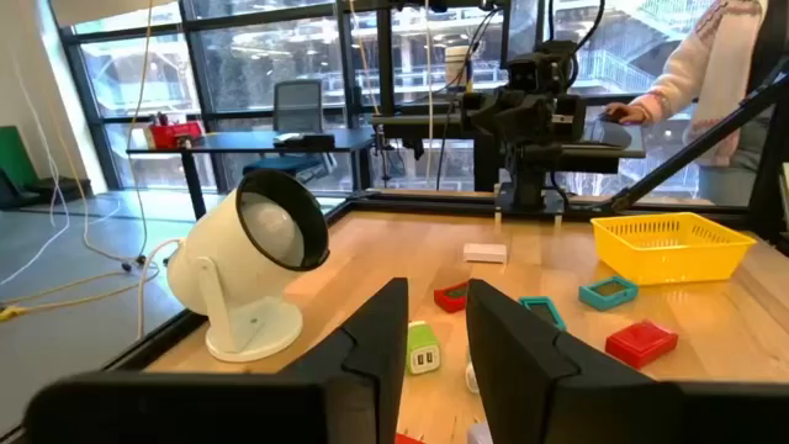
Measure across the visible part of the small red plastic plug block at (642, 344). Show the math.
True span ≈ 3.7 cm
Edges: (632, 326), (651, 360)
Span in pixels = √((651 − 632)² + (360 − 326)²) = 39 px
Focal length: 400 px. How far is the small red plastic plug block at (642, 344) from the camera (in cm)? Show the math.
Distance from the camera = focal length × true span ÷ span in pixels = 400 × 3.7 ÷ 39 = 37.9 cm
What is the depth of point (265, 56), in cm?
333.4
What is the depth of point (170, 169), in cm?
389.3
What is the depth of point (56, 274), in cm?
275.5
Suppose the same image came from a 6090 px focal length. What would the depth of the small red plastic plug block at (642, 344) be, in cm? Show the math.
Distance from the camera = focal length × true span ÷ span in pixels = 6090 × 3.7 ÷ 39 = 577.8 cm
